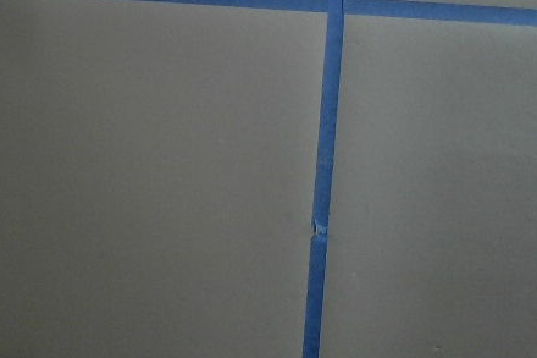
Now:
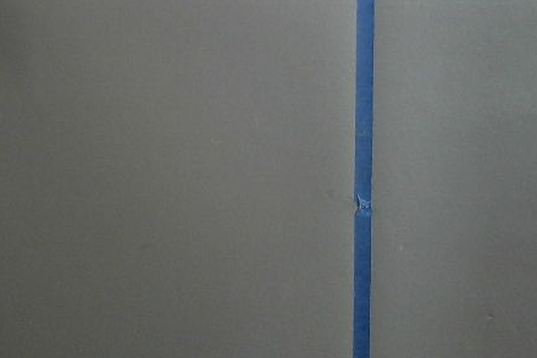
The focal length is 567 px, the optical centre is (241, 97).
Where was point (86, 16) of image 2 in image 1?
[62, 29]
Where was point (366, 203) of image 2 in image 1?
[323, 229]
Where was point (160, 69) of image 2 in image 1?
[131, 85]
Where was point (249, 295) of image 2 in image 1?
[203, 310]
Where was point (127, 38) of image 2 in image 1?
[101, 53]
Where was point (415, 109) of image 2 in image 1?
[376, 141]
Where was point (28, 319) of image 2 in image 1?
out of view
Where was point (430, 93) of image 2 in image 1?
[391, 127]
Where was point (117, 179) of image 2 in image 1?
[82, 189]
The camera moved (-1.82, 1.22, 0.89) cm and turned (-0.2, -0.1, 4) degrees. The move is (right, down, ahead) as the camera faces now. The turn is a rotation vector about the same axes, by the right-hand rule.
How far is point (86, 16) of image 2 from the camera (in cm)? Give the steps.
Match in image 1: (62, 29)
Lens distortion: small
With the camera's turn undone = (62, 29) rotated by (0.2, 0.1, -4) degrees = (59, 40)
Shift in x = 59 - 86 = -27 px
Pixels from centre = 59 - 241 = -182 px
Depth = (focal length × move right - pixels from centre × move ahead) / shift = (567 × (-1.82) - (-182) × 0.89) / (-27) = (-1031.94 - (-161.98)) / (-27) = -869.96 / (-27) = 32.2 cm
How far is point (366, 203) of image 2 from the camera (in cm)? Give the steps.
Match in image 1: (323, 229)
Lens distortion: small
With the camera's turn undone = (323, 229) rotated by (0.2, 0.1, -4) degrees = (333, 221)
Shift in x = 333 - 366 = -33 px
Pixels from centre = 333 - 241 = 92 px
Depth = (focal length × move right - pixels from centre × move ahead) / shift = (567 × (-1.82) - 92 × 0.89) / (-33) = (-1031.94 - 81.88) / (-33) = -1113.82 / (-33) = 33.8 cm
